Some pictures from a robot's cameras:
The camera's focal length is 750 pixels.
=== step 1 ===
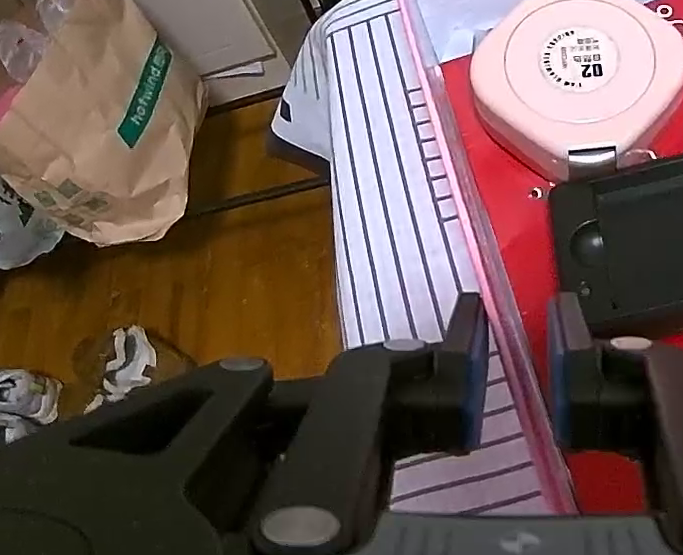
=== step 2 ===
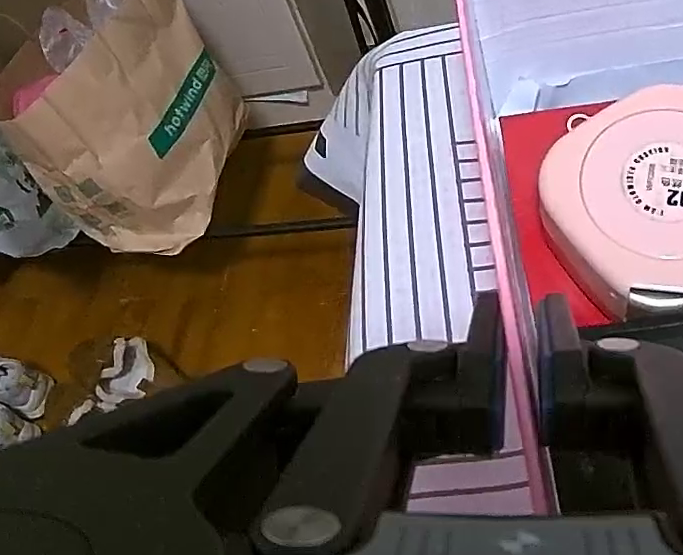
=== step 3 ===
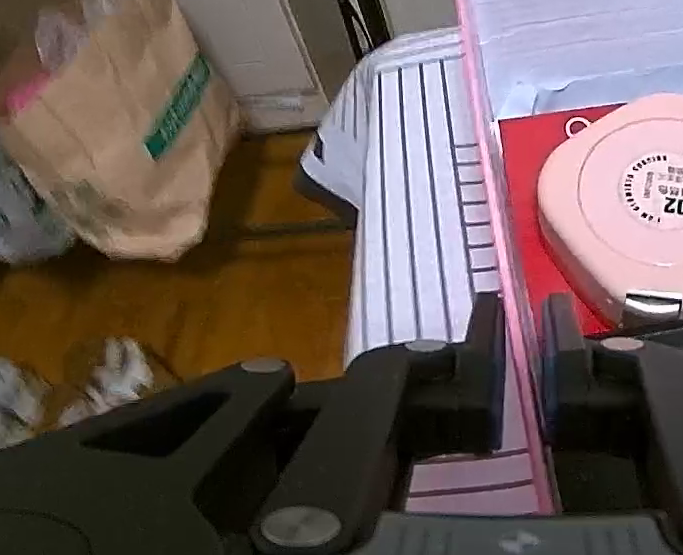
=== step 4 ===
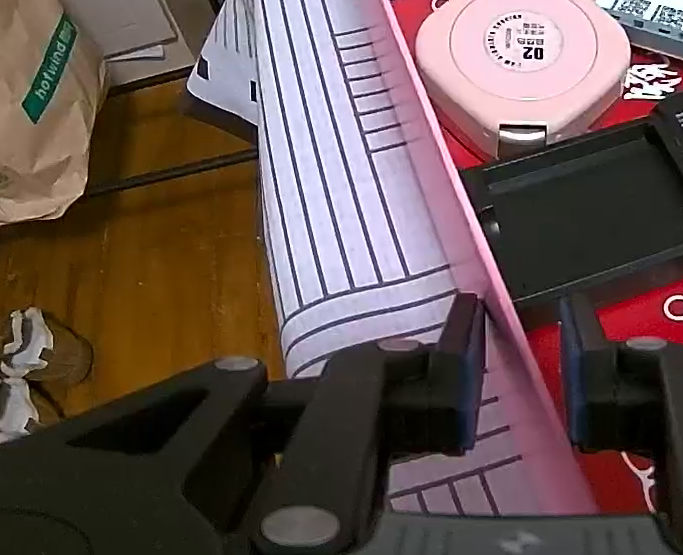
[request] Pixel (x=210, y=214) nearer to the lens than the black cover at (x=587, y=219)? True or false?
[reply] False
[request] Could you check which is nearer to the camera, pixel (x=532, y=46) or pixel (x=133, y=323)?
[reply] Pixel (x=532, y=46)
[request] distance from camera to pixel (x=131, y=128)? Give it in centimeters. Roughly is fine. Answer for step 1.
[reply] Approximately 101 centimeters
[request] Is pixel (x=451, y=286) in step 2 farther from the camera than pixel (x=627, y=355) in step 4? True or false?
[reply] True
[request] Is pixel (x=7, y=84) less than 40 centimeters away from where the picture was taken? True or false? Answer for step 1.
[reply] False
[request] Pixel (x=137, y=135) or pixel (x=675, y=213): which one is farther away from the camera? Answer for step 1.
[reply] Pixel (x=137, y=135)
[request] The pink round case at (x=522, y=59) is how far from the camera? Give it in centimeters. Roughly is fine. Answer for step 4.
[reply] Approximately 26 centimeters
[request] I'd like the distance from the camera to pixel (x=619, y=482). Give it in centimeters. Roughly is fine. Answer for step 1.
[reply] Approximately 20 centimeters
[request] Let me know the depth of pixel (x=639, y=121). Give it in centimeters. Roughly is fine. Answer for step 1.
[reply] Approximately 24 centimeters
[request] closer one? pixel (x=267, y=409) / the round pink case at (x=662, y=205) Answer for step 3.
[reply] Pixel (x=267, y=409)
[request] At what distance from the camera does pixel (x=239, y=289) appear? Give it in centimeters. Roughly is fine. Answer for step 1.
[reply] Approximately 120 centimeters
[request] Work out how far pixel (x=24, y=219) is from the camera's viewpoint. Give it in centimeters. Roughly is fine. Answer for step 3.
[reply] Approximately 109 centimeters
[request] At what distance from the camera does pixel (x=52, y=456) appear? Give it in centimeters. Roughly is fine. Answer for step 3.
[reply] Approximately 8 centimeters
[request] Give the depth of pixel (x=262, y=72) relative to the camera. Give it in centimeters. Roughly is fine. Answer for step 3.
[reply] Approximately 128 centimeters
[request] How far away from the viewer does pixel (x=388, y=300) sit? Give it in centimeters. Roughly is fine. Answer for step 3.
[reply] Approximately 28 centimeters
